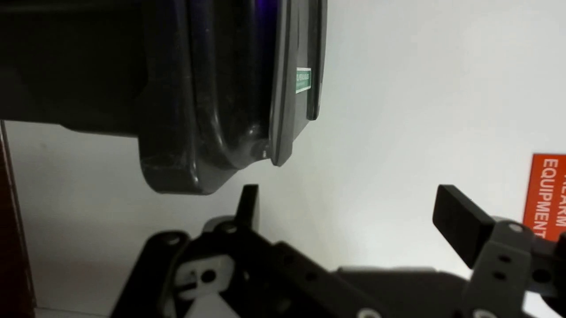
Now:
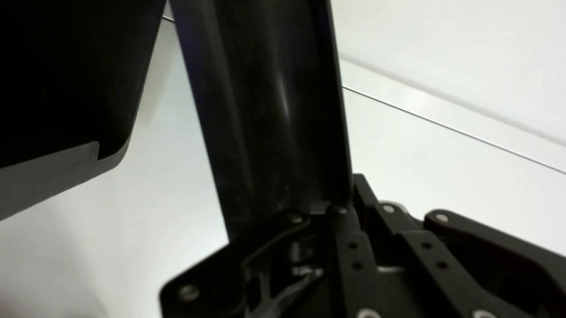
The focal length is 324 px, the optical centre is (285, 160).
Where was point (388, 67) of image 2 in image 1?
out of view
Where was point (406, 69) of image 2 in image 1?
out of view
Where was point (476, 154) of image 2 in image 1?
out of view
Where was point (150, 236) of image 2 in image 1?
[327, 182]
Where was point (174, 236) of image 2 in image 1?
[349, 175]
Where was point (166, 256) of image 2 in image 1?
[346, 196]
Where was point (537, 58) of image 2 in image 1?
out of view
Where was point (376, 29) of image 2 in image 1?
out of view
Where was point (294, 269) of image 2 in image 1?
on the gripper
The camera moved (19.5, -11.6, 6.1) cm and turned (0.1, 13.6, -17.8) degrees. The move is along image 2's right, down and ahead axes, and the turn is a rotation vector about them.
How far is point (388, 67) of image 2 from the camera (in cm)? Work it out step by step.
In image 1: out of view, so can't triangulate
Estimated depth ≈ 63.7 cm
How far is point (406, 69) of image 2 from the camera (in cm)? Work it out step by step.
In image 1: out of view, so can't triangulate
Estimated depth ≈ 63.6 cm
